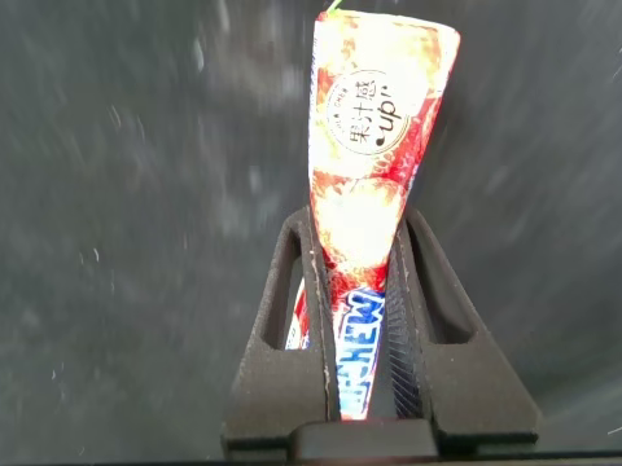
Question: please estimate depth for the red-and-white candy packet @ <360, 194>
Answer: About 9.1 cm.

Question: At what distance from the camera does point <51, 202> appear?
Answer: About 16.1 cm.

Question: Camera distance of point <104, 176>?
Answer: About 16.1 cm.

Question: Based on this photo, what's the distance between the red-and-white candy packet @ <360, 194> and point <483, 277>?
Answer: About 12.2 cm.

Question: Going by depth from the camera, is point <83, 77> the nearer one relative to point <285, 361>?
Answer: No.

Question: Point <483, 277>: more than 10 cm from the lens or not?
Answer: Yes.

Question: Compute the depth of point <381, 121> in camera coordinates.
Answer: About 8.4 cm.

